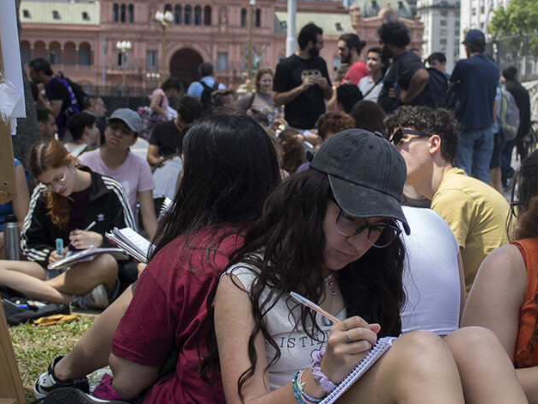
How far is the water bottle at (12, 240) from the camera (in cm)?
542.2
